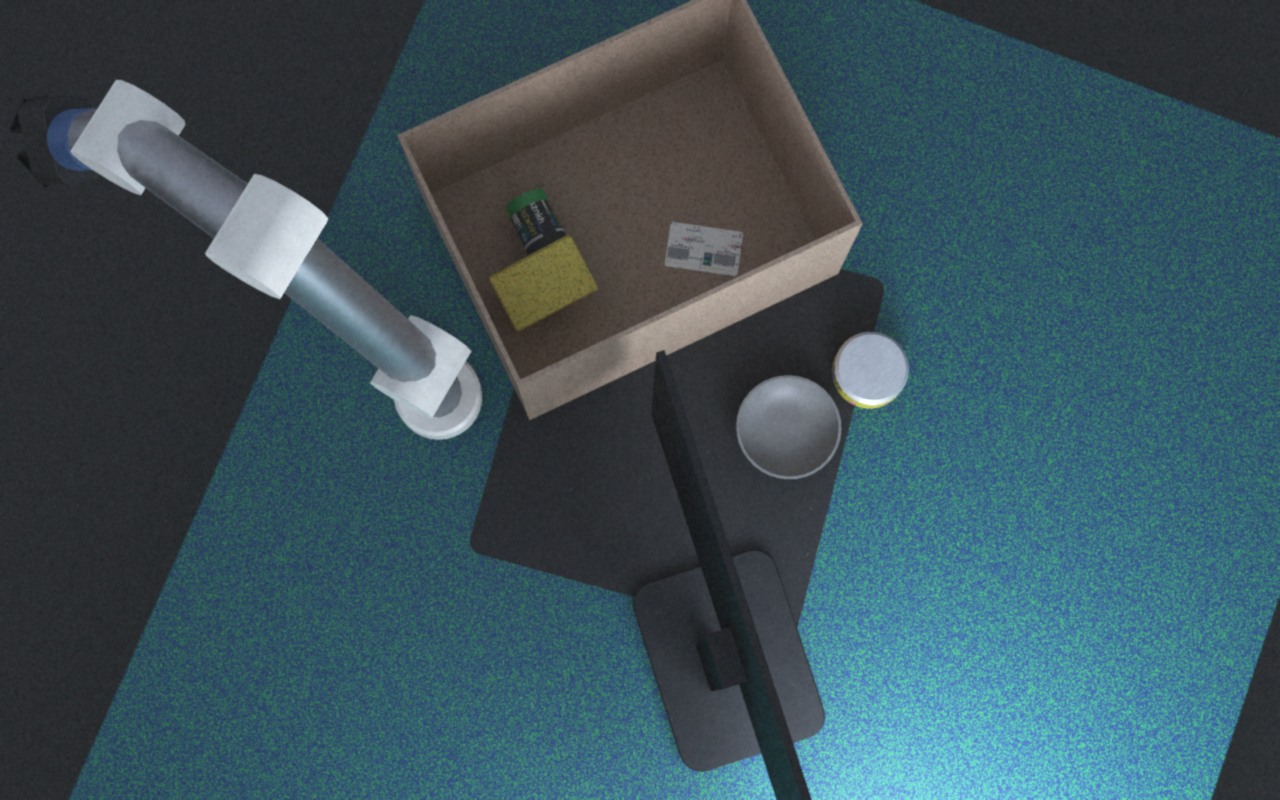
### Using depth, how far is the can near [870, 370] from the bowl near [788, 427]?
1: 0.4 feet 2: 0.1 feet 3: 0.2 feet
1

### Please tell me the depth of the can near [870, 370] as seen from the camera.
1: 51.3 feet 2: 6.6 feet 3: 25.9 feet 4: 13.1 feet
2

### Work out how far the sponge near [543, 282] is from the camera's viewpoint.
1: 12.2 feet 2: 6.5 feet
2

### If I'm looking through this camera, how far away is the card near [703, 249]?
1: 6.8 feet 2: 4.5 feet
1

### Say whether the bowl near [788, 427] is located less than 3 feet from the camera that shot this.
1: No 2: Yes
1

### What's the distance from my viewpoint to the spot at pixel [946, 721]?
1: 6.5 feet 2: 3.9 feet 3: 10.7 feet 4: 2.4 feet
1

